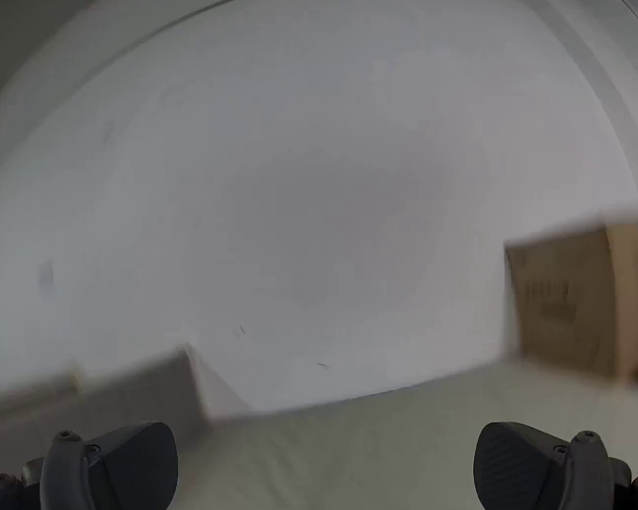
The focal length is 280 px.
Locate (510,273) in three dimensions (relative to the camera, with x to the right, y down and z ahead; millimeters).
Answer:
(891, 58, 1116)

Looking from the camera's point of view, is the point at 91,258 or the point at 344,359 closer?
the point at 344,359

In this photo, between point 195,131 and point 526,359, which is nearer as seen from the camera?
point 526,359

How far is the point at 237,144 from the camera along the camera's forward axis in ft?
4.205

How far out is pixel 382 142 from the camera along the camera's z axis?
48.49 inches

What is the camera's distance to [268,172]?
1.249 m

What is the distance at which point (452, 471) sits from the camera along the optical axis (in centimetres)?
45.4

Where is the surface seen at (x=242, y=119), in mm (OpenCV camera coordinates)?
(-380, -693, 1299)

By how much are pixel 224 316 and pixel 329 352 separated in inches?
19.17

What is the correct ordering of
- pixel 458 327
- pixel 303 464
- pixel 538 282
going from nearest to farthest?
pixel 303 464 < pixel 538 282 < pixel 458 327

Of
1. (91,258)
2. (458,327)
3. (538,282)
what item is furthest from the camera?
(91,258)

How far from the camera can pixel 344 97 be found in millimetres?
1276

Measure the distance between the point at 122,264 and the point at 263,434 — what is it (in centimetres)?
110.4

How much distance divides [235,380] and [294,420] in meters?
0.351

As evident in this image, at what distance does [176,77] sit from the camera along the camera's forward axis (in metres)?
1.389

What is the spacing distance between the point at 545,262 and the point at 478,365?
21.39 inches

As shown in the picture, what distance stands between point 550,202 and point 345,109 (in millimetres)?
1138

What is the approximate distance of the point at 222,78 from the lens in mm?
1350

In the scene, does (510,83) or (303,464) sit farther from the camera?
(510,83)

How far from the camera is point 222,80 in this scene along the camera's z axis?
4.420 ft

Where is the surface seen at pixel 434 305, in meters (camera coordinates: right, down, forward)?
(0.497, 0.205, 1.124)

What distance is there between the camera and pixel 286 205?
1223mm

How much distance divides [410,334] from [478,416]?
487mm
